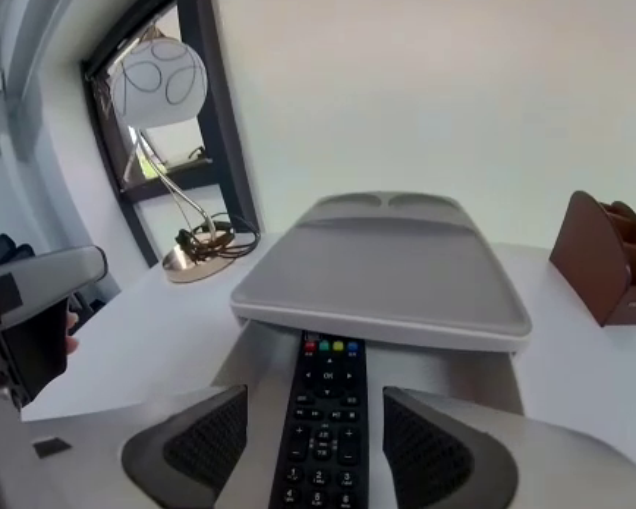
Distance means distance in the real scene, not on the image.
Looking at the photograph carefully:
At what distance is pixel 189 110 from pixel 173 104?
0.099 feet

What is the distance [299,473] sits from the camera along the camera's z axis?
3.13 inches

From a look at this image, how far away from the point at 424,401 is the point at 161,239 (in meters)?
1.505

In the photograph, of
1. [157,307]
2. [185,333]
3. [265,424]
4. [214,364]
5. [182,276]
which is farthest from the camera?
[182,276]

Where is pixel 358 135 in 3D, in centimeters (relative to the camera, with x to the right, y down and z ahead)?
(12.0, -35.7, 63.0)

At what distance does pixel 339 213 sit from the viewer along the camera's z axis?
0.265 metres

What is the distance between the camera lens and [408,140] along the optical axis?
0.589 metres

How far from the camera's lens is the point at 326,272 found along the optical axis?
0.162 m

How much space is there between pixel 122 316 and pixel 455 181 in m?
0.846

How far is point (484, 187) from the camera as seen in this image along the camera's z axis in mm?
566

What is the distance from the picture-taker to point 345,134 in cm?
64.0

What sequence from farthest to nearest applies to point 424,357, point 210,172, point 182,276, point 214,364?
point 210,172, point 182,276, point 214,364, point 424,357

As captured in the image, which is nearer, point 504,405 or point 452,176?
point 504,405

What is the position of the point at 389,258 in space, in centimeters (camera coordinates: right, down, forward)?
(5.5, 0.3, 16.9)

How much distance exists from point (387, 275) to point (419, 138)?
1.966ft

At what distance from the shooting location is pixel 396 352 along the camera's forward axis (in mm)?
166

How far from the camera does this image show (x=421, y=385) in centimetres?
13.6

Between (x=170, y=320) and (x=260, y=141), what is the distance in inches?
26.84

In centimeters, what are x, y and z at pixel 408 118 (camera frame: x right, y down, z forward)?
(25.0, -38.7, 56.0)

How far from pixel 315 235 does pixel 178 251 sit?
310mm

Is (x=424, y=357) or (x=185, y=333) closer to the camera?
(x=424, y=357)

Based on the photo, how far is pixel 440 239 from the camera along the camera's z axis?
18.6 centimetres

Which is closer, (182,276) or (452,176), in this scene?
(182,276)
